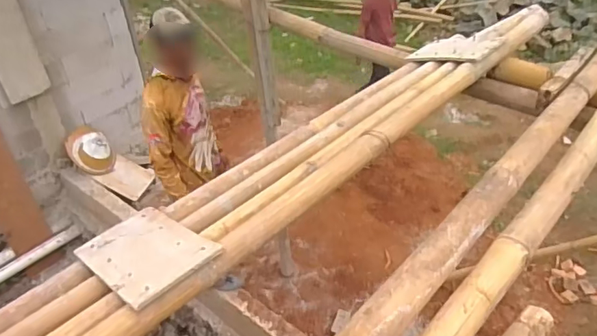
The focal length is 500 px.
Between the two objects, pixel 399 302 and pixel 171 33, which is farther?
pixel 171 33

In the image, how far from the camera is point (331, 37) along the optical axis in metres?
1.89

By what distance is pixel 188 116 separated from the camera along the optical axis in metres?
2.41

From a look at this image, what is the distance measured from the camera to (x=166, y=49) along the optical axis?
2362 millimetres

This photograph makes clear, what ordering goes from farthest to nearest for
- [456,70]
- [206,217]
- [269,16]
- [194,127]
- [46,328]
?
1. [194,127]
2. [269,16]
3. [456,70]
4. [206,217]
5. [46,328]

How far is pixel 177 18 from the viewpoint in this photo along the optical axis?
2.24 meters

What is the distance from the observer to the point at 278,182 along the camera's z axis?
42.09 inches

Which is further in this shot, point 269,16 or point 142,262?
point 269,16

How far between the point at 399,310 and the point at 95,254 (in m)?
0.60

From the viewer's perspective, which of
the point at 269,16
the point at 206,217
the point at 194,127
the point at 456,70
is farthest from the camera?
the point at 194,127

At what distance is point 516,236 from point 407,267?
20.2 cm

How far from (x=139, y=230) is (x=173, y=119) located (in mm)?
1465

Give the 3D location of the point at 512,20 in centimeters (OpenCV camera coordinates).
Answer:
(70.8, -48.6, 165.3)

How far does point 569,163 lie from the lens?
0.97m

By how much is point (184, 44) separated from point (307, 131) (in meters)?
1.31

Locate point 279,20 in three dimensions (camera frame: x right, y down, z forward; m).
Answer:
(-0.079, -0.615, 2.084)

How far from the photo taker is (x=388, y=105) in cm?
129.3

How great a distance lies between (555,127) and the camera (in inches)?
41.80

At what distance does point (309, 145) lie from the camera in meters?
1.18

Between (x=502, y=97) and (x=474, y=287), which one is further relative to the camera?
(x=502, y=97)

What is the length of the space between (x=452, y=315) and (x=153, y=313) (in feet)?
1.50

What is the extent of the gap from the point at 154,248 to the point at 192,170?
5.377 feet

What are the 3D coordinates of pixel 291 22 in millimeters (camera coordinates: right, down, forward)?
(-30, -599, 2058)
